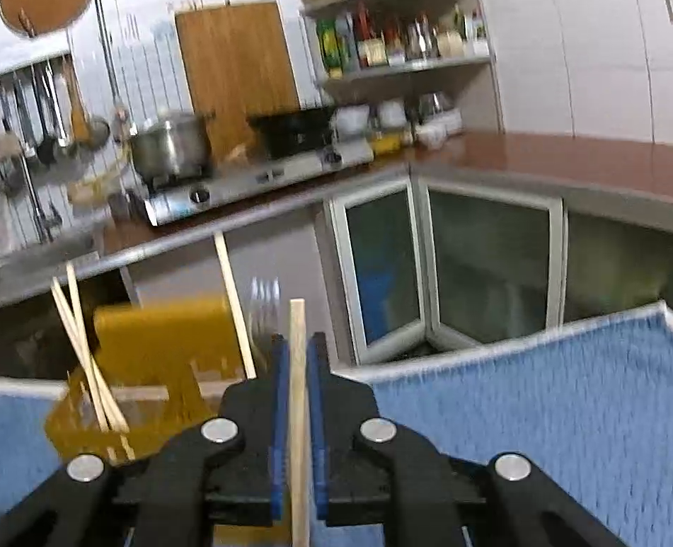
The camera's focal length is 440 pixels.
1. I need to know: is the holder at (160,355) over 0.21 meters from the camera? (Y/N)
Y.
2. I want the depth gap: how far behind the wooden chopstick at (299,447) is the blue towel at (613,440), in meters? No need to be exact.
By about 0.17 meters.
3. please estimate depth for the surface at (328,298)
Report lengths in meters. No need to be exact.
Around 1.39 meters.
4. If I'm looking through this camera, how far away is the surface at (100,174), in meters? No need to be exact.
I'd estimate 1.34 meters.
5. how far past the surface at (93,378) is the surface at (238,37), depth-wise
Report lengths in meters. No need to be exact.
About 1.18 meters.
